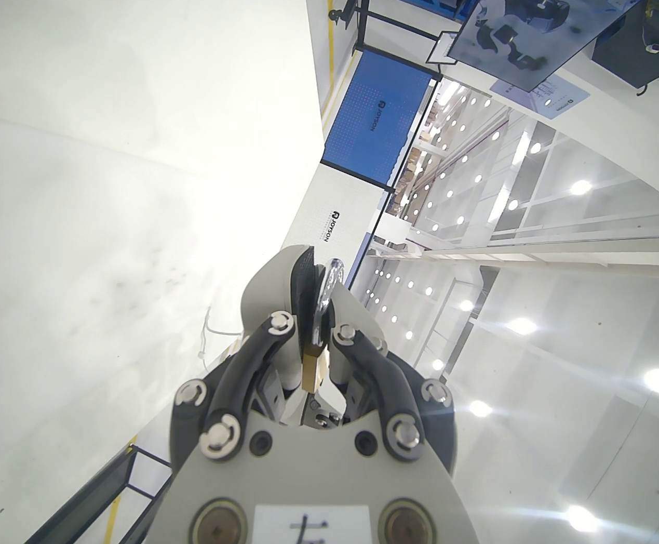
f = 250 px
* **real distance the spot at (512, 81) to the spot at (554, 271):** 6.05 m
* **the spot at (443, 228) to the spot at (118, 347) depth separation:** 8.75 m
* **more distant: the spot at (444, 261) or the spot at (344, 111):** the spot at (444, 261)
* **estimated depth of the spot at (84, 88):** 0.10 m
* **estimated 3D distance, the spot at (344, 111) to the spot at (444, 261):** 7.12 m
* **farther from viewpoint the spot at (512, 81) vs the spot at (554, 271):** the spot at (554, 271)
